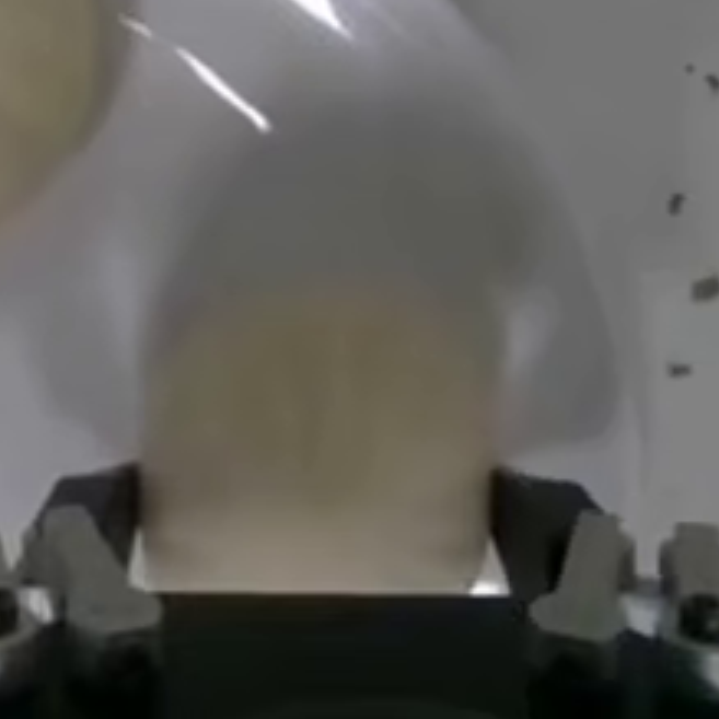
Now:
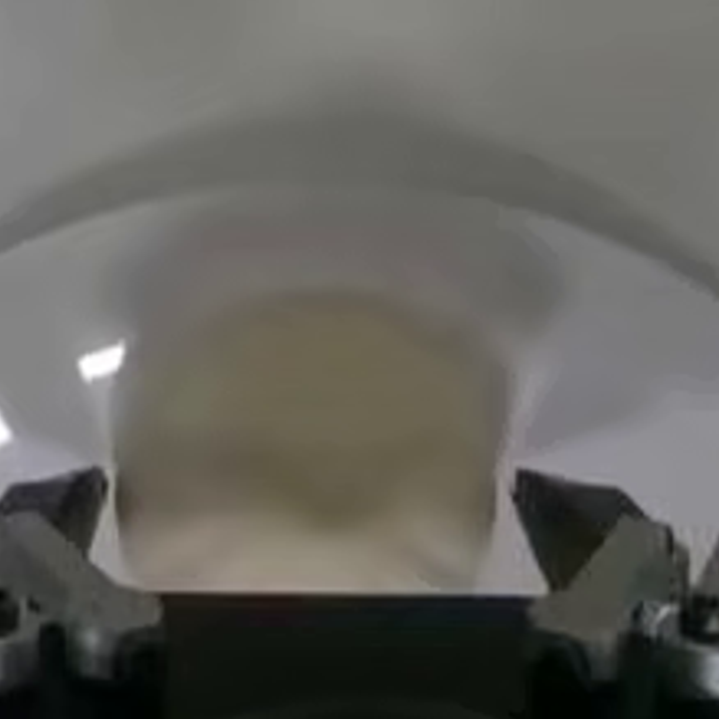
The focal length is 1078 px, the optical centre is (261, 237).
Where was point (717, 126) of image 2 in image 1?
out of view
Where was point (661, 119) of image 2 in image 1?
out of view
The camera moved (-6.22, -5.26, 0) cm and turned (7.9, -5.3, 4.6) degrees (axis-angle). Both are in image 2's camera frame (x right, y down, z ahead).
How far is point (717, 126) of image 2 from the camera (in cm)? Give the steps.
In image 1: out of view, so can't triangulate
Depth ≈ 26.1 cm
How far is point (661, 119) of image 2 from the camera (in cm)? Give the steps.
In image 1: out of view, so can't triangulate
Depth ≈ 26.1 cm
